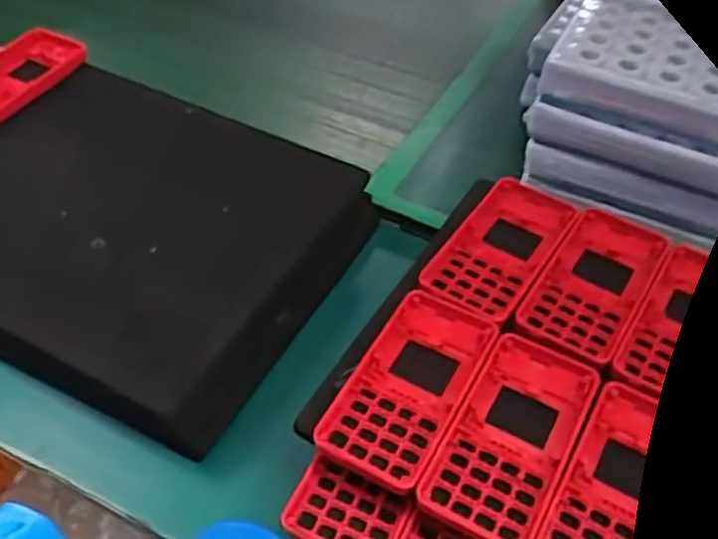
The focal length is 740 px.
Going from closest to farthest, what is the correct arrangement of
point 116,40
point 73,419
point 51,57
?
point 73,419
point 51,57
point 116,40

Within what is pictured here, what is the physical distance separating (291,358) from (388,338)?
0.333 feet

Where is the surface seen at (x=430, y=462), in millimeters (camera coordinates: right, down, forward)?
(38, 104, 395)

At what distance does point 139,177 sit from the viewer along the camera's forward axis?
0.56 m

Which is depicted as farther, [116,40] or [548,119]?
[116,40]

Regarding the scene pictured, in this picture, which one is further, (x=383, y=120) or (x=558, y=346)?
(x=383, y=120)

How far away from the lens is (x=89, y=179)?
0.57 m

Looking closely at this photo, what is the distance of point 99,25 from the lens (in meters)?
0.83

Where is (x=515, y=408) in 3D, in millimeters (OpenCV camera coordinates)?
(92, 81, 433)

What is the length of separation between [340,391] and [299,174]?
205 millimetres

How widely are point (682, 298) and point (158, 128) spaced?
0.41 meters

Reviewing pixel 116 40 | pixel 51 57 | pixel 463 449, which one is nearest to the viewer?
pixel 463 449

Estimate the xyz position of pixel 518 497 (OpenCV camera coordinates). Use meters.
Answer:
(0.085, 0.121, 0.391)

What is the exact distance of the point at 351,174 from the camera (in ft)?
1.90

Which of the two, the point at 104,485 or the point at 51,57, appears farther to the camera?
the point at 51,57

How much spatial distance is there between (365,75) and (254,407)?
38.3 centimetres

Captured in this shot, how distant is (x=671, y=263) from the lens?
486mm

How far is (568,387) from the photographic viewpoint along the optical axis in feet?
1.41

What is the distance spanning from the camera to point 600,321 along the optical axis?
0.46 meters

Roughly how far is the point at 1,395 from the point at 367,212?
0.981 feet

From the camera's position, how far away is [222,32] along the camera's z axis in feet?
2.54

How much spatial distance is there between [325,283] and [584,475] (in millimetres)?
243

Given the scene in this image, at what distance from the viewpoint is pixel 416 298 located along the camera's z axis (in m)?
0.47
